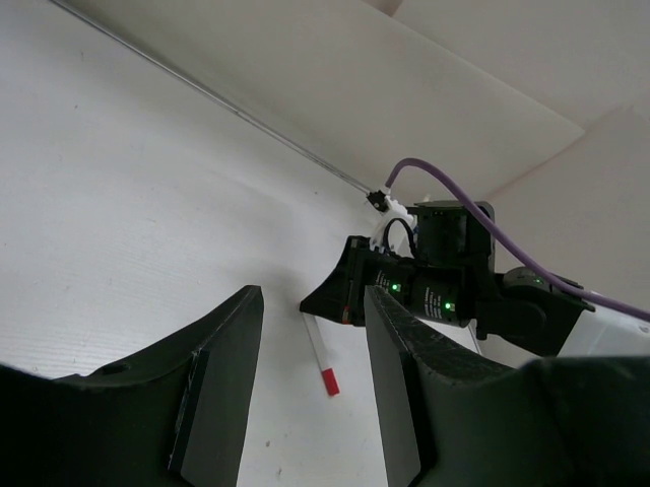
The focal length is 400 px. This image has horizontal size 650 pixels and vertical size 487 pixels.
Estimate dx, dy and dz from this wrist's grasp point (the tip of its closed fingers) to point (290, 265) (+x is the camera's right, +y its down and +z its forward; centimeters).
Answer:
(-4.4, 0.5, 38.8)

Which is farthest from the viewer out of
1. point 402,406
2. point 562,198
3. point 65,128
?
point 562,198

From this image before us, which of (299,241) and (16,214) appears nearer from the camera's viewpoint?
(16,214)

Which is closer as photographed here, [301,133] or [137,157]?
[137,157]

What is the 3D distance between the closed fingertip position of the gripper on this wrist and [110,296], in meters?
0.26

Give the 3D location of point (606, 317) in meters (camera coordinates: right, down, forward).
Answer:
(0.225, 0.055, 0.318)

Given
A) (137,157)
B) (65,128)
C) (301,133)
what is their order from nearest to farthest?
(65,128), (137,157), (301,133)

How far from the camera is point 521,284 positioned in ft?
1.14

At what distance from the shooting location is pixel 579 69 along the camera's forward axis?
2.350 ft

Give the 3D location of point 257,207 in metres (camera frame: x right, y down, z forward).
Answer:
(-0.098, -0.058, 0.552)

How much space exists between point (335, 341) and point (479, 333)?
0.21 meters

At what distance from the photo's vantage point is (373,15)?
0.58m

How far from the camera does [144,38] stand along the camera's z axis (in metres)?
0.57

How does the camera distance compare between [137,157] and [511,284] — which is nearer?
[511,284]

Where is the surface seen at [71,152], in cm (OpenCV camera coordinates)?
(-25.1, -9.5, 38.5)

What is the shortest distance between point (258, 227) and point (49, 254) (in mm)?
252

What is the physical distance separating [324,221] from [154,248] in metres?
0.32

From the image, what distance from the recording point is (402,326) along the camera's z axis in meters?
0.10

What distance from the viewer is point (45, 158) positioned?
0.36 meters

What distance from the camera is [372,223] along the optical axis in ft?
2.59

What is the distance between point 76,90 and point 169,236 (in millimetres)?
194

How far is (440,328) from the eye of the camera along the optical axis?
76.4cm

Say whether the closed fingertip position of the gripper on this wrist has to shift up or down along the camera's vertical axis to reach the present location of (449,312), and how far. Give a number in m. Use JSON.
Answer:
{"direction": "down", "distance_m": 0.043}

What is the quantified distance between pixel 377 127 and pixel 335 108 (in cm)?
9.7

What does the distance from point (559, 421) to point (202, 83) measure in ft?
2.30

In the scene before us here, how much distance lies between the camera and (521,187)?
3.092ft

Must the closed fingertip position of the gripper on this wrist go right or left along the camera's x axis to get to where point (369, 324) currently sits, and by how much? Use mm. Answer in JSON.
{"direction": "right", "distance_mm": 20}
